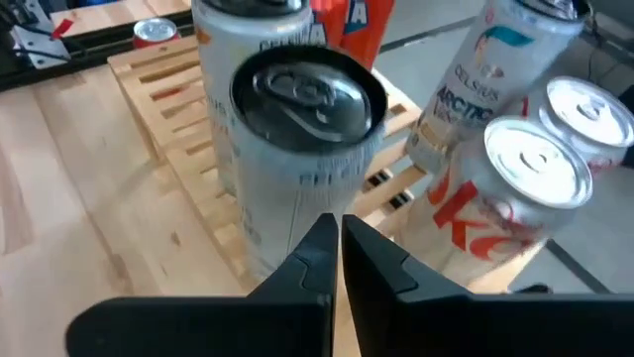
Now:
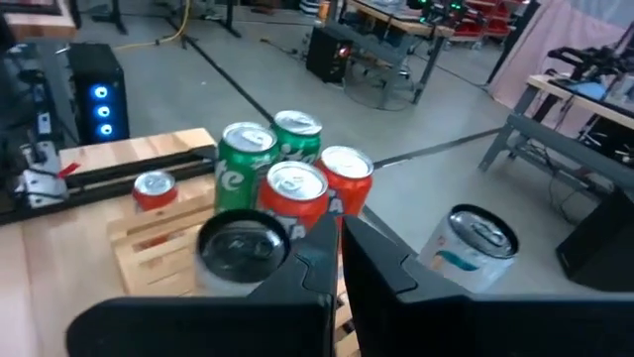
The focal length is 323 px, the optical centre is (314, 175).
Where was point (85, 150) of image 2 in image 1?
[77, 12]
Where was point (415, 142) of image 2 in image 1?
[441, 15]
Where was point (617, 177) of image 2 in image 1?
out of view
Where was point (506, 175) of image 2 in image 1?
hidden
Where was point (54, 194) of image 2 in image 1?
[55, 55]
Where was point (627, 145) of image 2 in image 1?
out of view
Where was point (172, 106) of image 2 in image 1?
out of view
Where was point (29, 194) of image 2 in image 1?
[28, 53]
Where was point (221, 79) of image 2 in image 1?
out of view
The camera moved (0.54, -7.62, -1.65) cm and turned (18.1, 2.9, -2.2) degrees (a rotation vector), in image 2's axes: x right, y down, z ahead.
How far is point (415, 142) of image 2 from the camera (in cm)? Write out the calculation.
Same point in image 1: (441, 15)
Lens distortion: small
Corrected for the turn = (441, 15) rotated by (-18.1, -2.9, 2.2) degrees = (415, 134)
Parallax in y = 134 - 142 = -8 px, too small to triangulate
Depth by eye ≈ 294.3 cm
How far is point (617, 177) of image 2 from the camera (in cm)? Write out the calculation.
Same point in image 1: out of view, so can't triangulate
Depth by eye ≈ 200.6 cm
